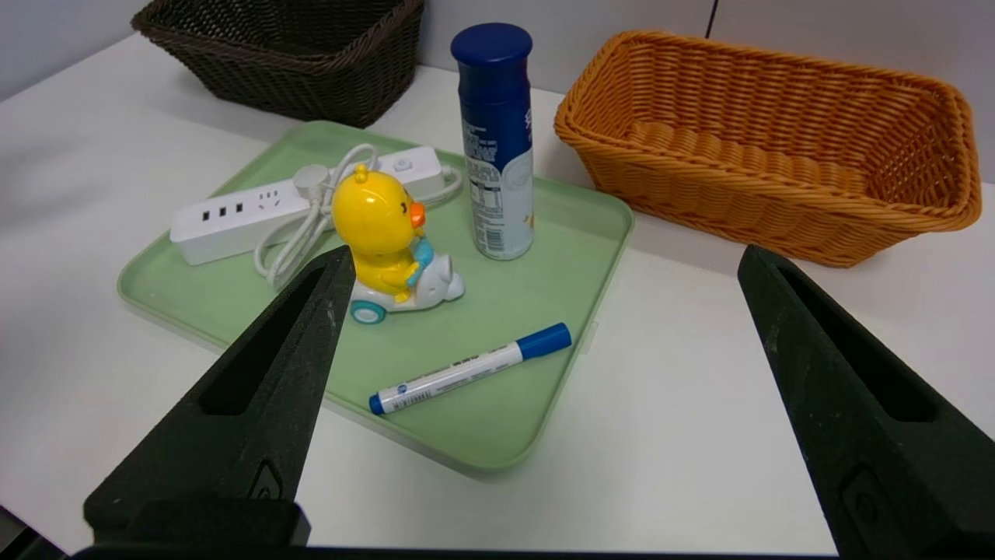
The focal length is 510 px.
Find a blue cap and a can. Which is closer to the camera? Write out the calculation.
Blue cap: pixel (547, 341), depth ~ 35.4 cm
Can: pixel (492, 45), depth ~ 29.6 cm
Depths: 29.6 < 35.4
Answer: can
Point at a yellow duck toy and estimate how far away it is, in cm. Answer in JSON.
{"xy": [378, 216], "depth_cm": 31.3}
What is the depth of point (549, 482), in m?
0.309
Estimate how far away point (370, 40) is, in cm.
47.8
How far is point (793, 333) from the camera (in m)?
0.095
